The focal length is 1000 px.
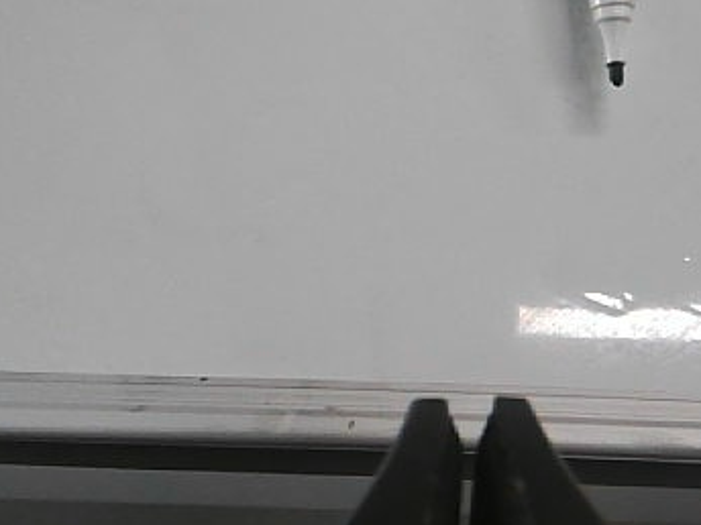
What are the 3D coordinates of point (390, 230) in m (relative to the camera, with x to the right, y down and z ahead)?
(0.013, -0.010, 0.331)

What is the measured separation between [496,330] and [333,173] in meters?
0.075

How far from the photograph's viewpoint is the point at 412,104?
336 millimetres

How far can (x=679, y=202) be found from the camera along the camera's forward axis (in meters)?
0.323

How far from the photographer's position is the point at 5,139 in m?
0.347

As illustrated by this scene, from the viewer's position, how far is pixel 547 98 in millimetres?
332

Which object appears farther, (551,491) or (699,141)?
(699,141)

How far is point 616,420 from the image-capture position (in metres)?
0.317

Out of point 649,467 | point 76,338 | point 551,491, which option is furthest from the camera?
point 76,338

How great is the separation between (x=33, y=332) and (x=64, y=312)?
1.1 cm

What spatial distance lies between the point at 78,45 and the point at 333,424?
153mm

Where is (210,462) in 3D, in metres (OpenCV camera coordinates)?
(-0.043, 0.063, 0.332)

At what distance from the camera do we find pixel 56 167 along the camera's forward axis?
13.55 inches

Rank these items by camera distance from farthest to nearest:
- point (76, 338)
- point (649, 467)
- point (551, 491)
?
1. point (76, 338)
2. point (649, 467)
3. point (551, 491)

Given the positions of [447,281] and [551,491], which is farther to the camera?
[447,281]

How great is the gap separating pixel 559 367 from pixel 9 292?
17.8 cm

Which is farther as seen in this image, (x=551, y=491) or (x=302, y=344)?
(x=302, y=344)

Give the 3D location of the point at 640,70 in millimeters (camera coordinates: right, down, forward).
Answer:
(98, -65, 330)

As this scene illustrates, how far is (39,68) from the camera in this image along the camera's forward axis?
35.0 centimetres

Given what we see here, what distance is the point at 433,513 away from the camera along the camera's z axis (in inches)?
3.47

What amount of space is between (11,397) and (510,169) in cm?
17.3

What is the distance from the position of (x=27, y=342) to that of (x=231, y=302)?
64mm

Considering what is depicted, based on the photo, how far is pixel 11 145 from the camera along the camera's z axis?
1.138ft
